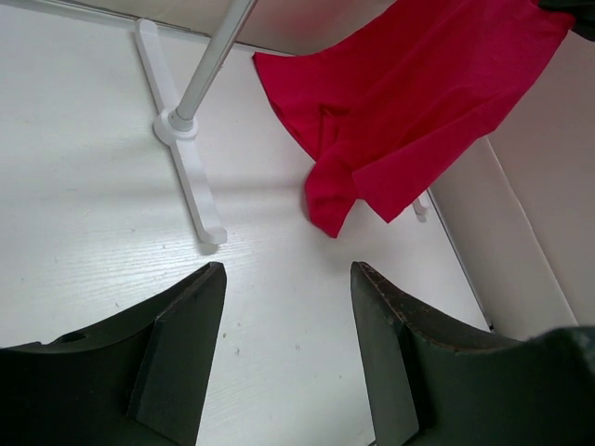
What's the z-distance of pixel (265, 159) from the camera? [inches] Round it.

24

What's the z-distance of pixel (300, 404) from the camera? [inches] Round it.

19

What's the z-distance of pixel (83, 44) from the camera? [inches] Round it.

20

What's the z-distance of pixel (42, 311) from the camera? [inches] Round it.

14

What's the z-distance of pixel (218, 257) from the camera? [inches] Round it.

19

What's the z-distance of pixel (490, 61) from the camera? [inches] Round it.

18

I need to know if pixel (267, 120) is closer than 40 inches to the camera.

Yes

